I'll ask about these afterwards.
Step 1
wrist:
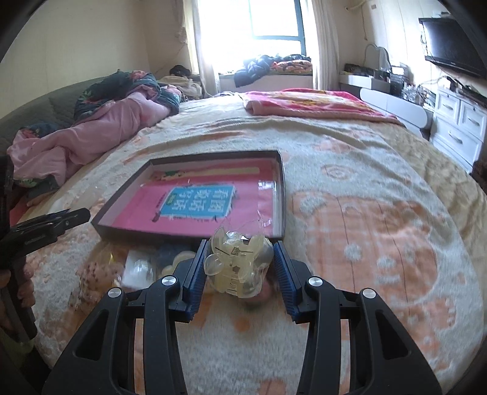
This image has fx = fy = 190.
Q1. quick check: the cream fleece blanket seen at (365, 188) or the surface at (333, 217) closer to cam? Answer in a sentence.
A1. I'd say the surface at (333, 217).

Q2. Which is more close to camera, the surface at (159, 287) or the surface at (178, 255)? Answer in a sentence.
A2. I'd say the surface at (159, 287).

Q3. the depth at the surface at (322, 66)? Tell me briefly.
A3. Roughly 77.5in.

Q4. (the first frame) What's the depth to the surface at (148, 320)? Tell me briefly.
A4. Estimated at 1.9in.

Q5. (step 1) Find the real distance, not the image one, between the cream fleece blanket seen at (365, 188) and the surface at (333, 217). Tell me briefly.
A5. 4.3in

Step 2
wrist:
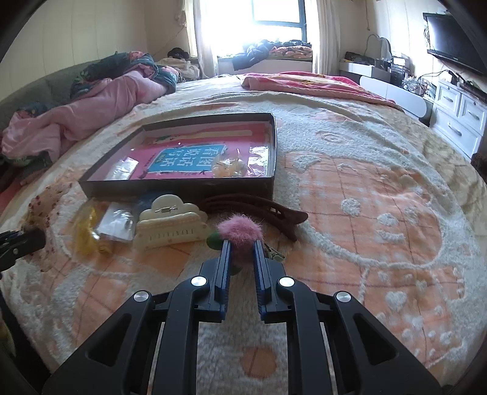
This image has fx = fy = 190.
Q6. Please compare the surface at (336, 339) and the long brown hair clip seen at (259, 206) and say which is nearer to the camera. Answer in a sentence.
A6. It looks like the surface at (336, 339) is nearer.

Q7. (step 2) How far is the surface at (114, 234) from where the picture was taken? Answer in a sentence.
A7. The camera is 6.0in from the surface at (114, 234).

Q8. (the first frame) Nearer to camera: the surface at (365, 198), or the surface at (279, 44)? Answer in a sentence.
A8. The surface at (365, 198) is closest.

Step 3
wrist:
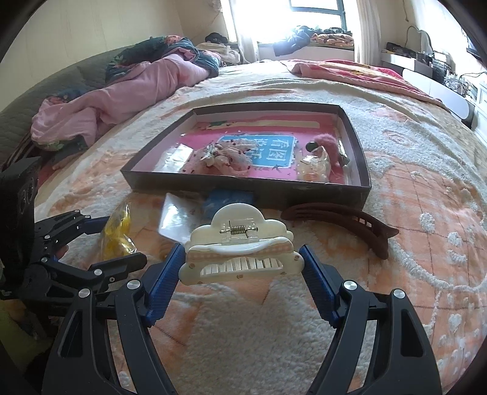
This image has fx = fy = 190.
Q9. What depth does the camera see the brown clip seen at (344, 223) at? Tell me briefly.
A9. Estimated at 5.7in.

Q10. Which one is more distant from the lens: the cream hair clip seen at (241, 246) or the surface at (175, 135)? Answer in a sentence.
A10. It would be the surface at (175, 135).

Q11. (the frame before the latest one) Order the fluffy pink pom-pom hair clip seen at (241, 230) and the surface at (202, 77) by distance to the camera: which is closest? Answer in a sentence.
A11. It looks like the fluffy pink pom-pom hair clip seen at (241, 230) is nearer.

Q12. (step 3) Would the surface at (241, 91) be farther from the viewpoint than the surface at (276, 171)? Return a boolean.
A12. True

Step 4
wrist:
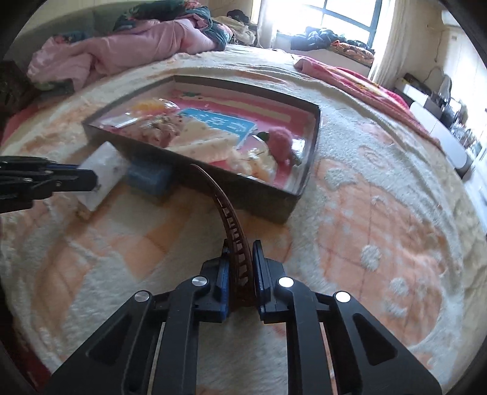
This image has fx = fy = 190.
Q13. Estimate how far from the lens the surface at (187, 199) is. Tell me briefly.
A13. Maybe 6.4in.

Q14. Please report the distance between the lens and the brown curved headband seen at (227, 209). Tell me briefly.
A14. 4.8in from the camera.

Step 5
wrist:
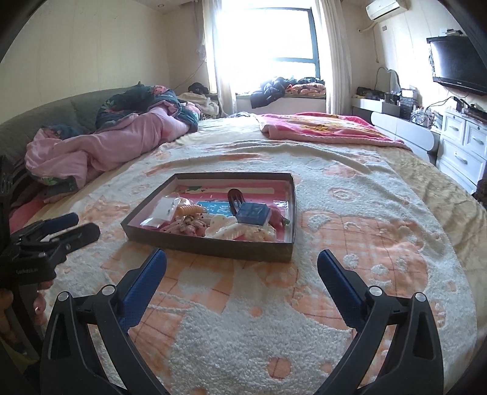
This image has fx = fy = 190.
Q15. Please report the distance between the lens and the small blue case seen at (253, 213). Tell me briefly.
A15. Roughly 10.3in.

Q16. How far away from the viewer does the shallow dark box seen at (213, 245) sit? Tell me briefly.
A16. About 10.0in from the camera.

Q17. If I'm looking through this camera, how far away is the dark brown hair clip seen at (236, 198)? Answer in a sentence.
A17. That's 15.1in.

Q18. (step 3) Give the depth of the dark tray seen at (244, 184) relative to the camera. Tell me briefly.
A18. 6.5in or so.

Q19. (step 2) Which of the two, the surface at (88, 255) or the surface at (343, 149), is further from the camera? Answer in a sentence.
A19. The surface at (343, 149) lies farther out.

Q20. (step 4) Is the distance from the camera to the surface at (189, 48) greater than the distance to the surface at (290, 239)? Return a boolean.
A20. True

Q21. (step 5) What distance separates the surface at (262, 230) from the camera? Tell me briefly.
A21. 10.6in or so.

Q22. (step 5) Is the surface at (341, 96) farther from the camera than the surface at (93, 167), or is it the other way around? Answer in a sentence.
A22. That's the surface at (341, 96).

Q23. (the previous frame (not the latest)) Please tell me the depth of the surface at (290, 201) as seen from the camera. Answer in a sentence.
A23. The camera is 5.2in from the surface at (290, 201).

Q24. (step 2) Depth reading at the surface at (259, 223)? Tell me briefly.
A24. 7.1in, roughly.

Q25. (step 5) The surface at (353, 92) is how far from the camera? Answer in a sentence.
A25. That's 85.2in.

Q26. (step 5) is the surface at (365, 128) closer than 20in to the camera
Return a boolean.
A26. False

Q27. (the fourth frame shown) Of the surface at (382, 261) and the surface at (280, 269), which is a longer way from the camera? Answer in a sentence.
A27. The more distant is the surface at (382, 261).

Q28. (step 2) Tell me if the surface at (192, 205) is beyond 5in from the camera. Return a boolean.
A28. True

